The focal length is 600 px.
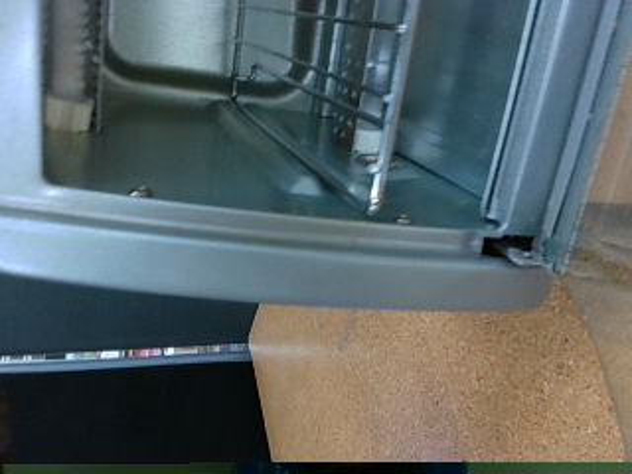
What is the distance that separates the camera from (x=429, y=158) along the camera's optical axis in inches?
10.25

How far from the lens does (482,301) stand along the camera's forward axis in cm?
19.2

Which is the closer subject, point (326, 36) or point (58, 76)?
point (58, 76)

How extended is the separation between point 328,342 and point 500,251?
37.8cm

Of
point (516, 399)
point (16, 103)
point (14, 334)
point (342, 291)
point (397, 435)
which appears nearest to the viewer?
point (16, 103)

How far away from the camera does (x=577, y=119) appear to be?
0.184 meters

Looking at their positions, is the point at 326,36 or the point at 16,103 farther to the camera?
the point at 326,36

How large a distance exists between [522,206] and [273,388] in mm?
564

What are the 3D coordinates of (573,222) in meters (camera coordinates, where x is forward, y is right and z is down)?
(0.188, 0.077, -0.004)

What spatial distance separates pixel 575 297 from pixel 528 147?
0.120 m

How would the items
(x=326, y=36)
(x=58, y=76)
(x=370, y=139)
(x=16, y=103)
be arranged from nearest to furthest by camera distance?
(x=16, y=103), (x=58, y=76), (x=370, y=139), (x=326, y=36)

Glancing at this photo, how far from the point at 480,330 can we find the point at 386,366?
12.3cm

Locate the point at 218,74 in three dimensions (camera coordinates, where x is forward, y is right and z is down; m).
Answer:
(0.365, -0.065, -0.098)

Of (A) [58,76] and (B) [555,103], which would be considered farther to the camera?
(A) [58,76]

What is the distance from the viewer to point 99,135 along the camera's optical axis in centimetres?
23.6

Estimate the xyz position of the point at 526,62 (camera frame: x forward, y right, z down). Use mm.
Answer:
(185, 61, -53)

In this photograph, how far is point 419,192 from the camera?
22.5 centimetres

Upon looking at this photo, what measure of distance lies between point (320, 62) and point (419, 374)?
21.2 cm

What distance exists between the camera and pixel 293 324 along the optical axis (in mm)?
654

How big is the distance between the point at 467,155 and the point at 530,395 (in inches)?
5.54

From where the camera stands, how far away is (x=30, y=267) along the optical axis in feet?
0.537

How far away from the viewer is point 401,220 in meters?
0.187

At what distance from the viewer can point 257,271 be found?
6.74 inches
